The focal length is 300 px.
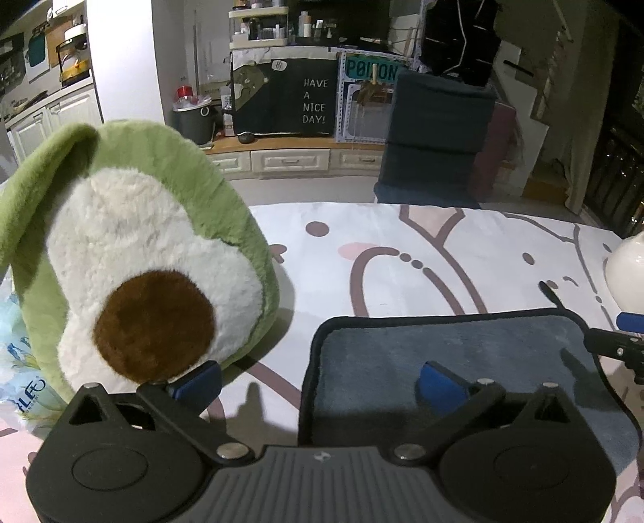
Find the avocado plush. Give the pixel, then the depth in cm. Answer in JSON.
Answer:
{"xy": [133, 266], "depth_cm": 12.9}

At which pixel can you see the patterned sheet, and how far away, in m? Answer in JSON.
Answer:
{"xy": [403, 250], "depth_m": 0.294}

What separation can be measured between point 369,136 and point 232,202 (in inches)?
69.12

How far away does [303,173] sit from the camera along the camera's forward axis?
1.781m

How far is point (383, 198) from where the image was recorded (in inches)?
37.11

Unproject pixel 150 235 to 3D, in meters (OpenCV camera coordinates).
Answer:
(-0.086, -0.030, 0.132)

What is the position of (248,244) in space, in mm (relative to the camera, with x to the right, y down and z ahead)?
(-42, -29, 171)

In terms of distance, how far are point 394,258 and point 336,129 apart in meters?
1.630

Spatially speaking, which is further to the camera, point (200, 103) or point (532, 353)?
point (200, 103)

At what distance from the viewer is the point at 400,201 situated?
0.928m

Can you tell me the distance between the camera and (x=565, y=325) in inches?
9.05

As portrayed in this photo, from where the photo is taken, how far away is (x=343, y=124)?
1568 millimetres

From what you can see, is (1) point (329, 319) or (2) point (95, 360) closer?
(2) point (95, 360)

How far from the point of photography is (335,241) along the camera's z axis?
294 millimetres

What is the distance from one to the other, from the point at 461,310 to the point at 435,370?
145 millimetres

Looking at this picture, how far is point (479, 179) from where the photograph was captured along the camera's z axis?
1.628m

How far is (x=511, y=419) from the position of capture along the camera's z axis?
0.083 m

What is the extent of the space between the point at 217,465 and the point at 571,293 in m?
0.396

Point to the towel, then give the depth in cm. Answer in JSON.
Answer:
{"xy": [463, 362], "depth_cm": 20.5}

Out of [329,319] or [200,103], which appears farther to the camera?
[200,103]
